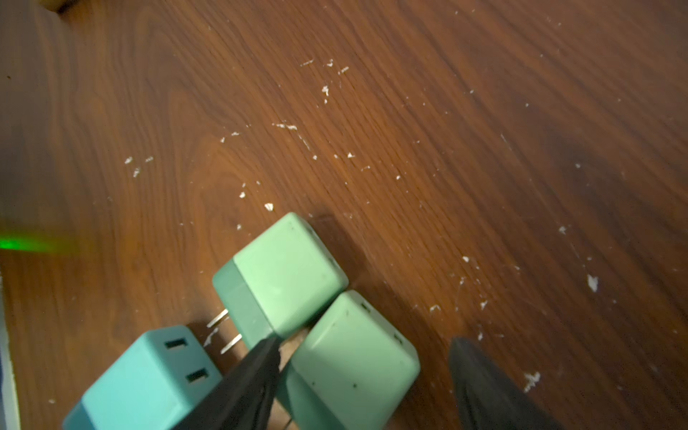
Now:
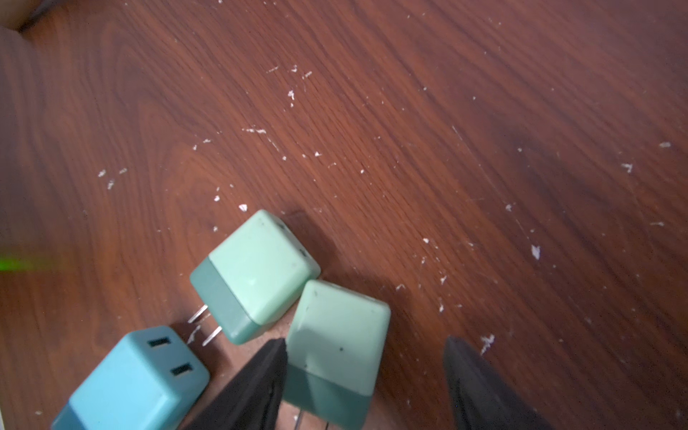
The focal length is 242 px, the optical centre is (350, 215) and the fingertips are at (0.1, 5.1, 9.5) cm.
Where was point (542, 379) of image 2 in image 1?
[594, 428]
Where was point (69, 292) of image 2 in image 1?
[89, 279]
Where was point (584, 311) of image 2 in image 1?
[649, 357]
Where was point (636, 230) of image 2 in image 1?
out of view
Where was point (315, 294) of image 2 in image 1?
[346, 314]
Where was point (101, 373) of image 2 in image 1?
[116, 373]
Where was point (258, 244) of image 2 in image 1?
[286, 250]
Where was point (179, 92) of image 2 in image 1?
[210, 82]
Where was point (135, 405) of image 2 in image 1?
[148, 410]
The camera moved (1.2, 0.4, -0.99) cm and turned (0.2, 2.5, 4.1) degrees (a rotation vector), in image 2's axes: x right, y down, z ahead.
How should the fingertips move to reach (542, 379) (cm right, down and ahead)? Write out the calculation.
In image 1: (594, 428)
Lens distortion: small
Without the rotation = (594, 428) rotated by (-0.2, -2.5, -4.1) degrees = (588, 403)
Disparity in x = 588 - 542 = 46 px
Pixels from centre = 588 - 350 = 238 px
Depth = (focal length * move right - pixels from centre * move ahead) / disparity = (242 * 1.2 - 238 * (-0.99)) / 46 = (290.4 - (-235.62)) / 46 = 526.02 / 46 = 11.4 cm
Right of the camera ≈ 9.0 cm
Down from the camera ≈ 7.2 cm
Offset = (right, down, depth) - fingertips = (9.0, 7.2, 11.4) - (0.1, 5.1, 9.5) = (8.9, 2.1, 1.9) cm
Between the fingers? no
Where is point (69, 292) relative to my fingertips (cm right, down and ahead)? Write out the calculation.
In image 1: (89, 279)
Lens distortion: small, but non-square pixels can throw off triangulation
Estimated depth ≈ 14.8 cm
Right of the camera ≈ -17.3 cm
Down from the camera ≈ 4.4 cm
Offset = (right, down, depth) - fingertips = (-17.3, 4.4, 14.8) - (0.1, 5.1, 9.5) = (-17.4, -0.7, 5.3) cm
Between the fingers? no
